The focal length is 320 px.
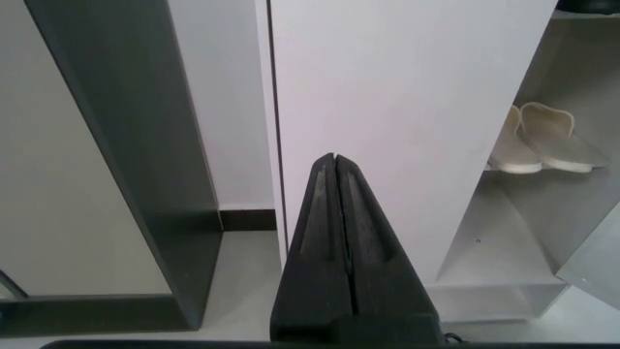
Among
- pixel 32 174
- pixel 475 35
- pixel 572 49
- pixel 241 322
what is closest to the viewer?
pixel 475 35

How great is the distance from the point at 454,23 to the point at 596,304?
715 millimetres

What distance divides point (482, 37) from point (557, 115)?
316mm

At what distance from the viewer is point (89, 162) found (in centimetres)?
35.9

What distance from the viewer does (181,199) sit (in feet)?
1.793

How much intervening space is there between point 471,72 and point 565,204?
37.3cm

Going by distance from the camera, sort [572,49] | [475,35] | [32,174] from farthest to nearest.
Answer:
[572,49], [32,174], [475,35]

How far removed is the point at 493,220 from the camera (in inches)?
24.87

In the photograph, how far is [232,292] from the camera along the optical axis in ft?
2.262

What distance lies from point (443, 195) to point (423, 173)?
0.049 meters

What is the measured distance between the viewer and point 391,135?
13.67 inches

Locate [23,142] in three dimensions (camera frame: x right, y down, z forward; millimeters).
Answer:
(-298, -38, 342)

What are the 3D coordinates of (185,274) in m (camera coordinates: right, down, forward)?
(-0.209, 0.167, 0.557)

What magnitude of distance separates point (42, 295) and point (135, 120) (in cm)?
36.0

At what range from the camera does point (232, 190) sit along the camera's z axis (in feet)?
2.422

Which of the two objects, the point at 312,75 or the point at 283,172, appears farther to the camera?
the point at 283,172

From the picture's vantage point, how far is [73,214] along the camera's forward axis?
0.410 metres

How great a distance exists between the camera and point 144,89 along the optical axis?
1.395ft

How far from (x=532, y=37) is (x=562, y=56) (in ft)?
1.126

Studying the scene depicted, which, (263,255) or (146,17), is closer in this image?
(146,17)

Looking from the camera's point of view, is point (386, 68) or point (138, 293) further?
point (138, 293)

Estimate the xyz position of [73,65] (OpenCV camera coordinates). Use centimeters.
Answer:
(-21.4, -10.3, 29.6)

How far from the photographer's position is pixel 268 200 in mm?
753
